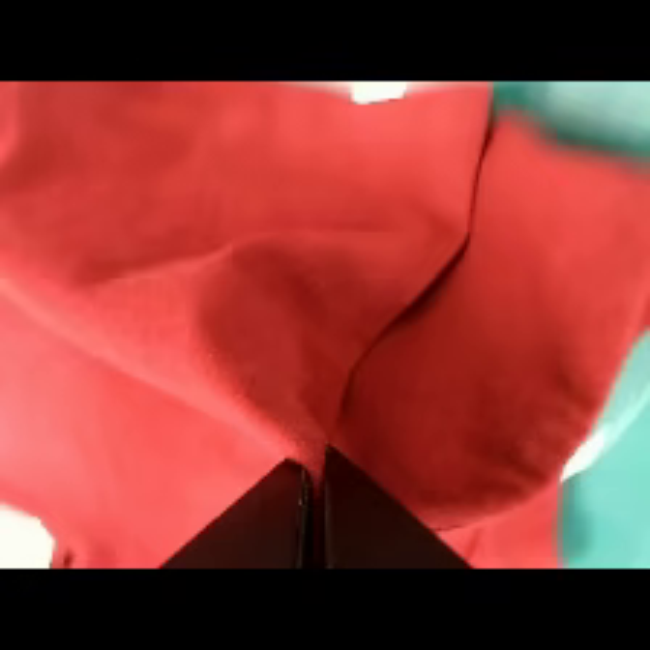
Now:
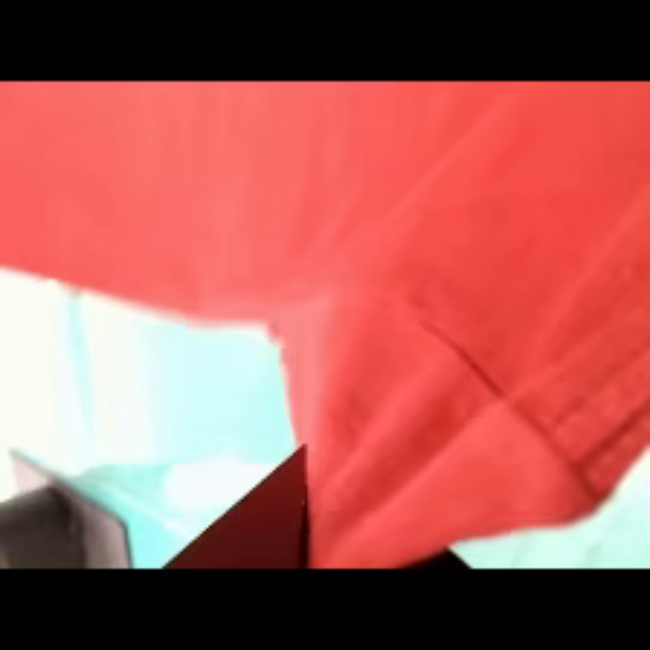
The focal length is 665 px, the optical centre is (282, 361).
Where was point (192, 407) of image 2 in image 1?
out of view
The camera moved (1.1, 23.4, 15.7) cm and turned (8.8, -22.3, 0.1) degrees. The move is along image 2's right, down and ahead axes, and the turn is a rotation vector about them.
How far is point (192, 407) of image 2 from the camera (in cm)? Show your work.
Match in image 1: out of view, so can't triangulate
Estimated depth ≈ 43.5 cm
